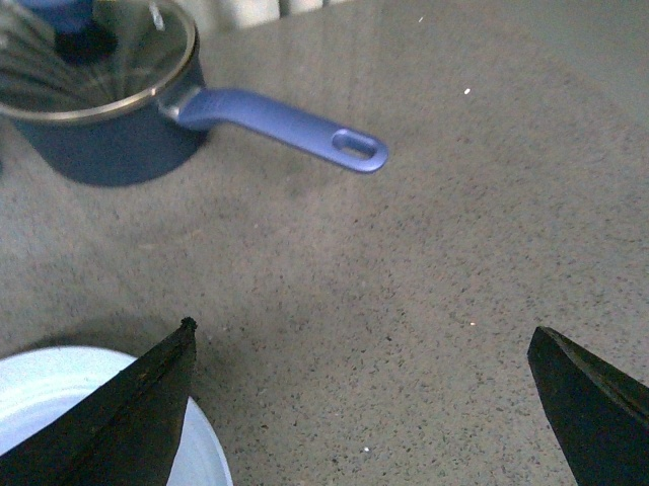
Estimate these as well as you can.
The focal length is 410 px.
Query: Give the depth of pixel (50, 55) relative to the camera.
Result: 28.8 centimeters
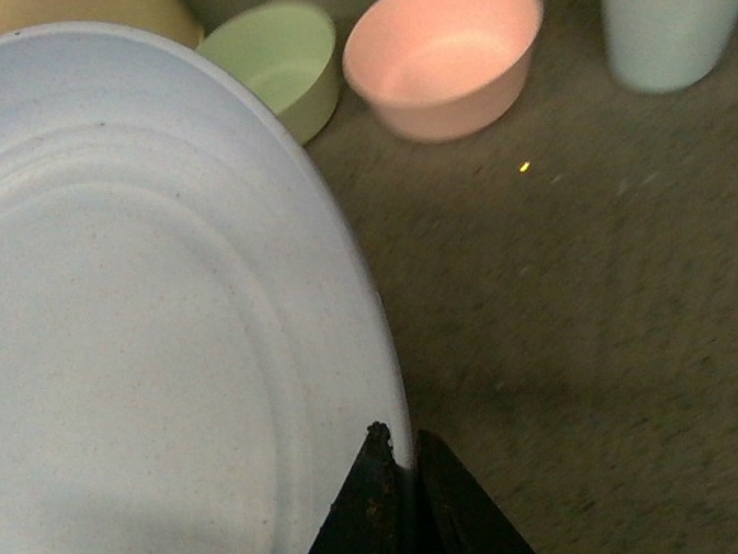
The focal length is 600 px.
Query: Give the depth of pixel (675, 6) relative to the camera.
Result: 30.1 centimeters
